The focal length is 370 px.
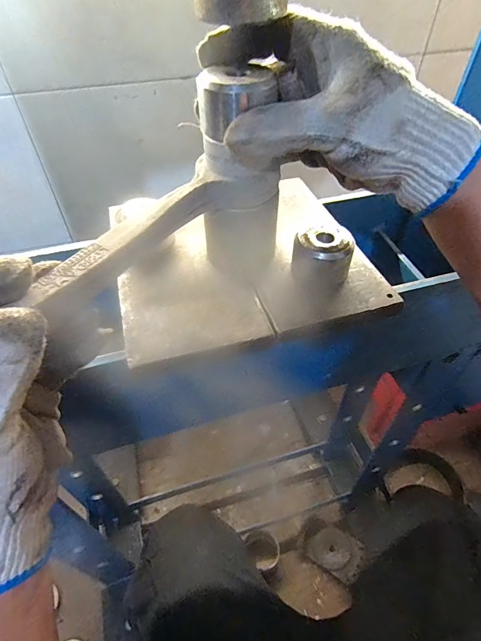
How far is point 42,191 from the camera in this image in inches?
25.51

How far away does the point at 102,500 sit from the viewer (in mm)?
726

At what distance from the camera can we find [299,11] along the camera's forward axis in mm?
219

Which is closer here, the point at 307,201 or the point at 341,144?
the point at 341,144

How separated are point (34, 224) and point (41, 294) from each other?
22.44 inches

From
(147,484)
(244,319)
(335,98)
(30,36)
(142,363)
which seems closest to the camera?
(335,98)

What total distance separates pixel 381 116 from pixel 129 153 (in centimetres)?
52.5

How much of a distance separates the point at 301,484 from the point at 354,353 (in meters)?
0.343

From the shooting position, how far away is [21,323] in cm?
16.8

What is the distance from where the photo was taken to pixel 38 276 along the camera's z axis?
204mm

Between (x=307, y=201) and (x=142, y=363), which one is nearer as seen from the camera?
(x=142, y=363)

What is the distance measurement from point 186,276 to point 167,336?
2.51 inches

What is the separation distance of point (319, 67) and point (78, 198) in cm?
55.8

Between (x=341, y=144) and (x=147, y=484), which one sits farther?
(x=147, y=484)

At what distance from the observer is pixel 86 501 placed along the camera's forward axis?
2.293 ft

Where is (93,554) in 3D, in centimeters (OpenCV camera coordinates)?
(-25.7, 40.9, 63.8)

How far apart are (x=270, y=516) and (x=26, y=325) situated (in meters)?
0.863

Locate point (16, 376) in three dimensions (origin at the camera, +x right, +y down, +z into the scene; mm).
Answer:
(-102, 26, 169)

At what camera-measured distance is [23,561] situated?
192 millimetres

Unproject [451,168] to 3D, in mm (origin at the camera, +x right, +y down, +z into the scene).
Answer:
(121, -87, 218)

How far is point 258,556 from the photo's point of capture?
75.3cm

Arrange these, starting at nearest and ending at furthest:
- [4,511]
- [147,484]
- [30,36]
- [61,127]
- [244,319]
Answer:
[4,511]
[244,319]
[30,36]
[61,127]
[147,484]

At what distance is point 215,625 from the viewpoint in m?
0.503
